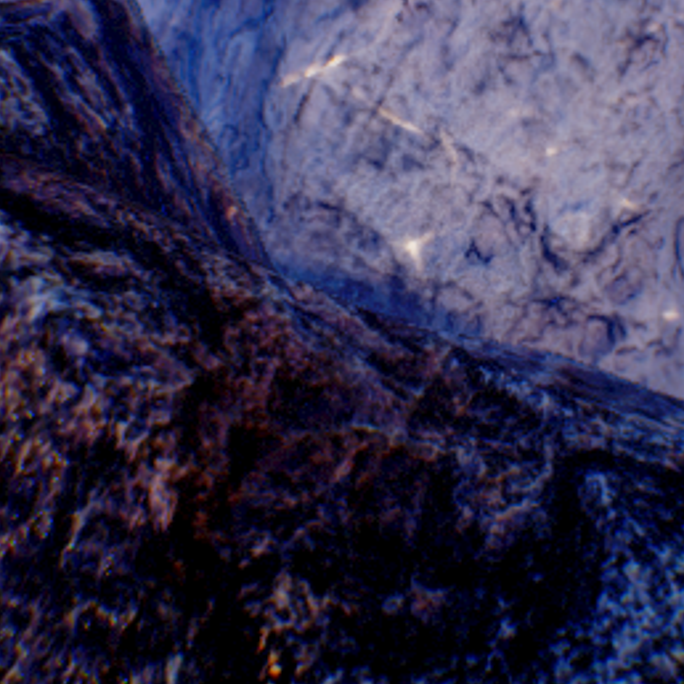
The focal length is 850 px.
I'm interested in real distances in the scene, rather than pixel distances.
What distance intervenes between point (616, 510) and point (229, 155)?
12.9 feet

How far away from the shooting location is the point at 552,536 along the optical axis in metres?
1.68

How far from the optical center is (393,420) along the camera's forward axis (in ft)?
6.47

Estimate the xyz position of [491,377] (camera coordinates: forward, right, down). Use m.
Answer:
(2.18, 0.39, 0.08)

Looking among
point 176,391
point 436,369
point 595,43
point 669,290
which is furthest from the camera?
point 669,290

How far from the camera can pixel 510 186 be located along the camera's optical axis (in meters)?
4.30

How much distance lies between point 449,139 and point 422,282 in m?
0.78

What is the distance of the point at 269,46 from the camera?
4.80 metres

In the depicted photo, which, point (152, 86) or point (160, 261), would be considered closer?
point (160, 261)

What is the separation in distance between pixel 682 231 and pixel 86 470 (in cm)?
398

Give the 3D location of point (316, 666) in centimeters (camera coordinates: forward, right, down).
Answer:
(132, -2, 44)

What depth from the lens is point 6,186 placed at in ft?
5.49

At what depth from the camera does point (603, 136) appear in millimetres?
4232

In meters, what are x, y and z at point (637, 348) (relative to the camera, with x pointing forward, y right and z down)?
(4.65, 1.67, 0.02)

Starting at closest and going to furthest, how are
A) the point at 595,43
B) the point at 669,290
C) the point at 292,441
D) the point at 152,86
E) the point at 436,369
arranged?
1. the point at 292,441
2. the point at 436,369
3. the point at 152,86
4. the point at 595,43
5. the point at 669,290

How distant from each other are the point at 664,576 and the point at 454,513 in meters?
0.41

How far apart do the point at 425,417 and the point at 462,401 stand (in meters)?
0.12

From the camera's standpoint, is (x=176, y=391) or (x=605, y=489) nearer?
(x=176, y=391)

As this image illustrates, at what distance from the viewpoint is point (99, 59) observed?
2.52 meters

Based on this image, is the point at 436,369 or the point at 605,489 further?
the point at 436,369

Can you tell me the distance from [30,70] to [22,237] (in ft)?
2.19

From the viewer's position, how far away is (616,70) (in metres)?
4.15

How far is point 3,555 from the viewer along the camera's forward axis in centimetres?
153
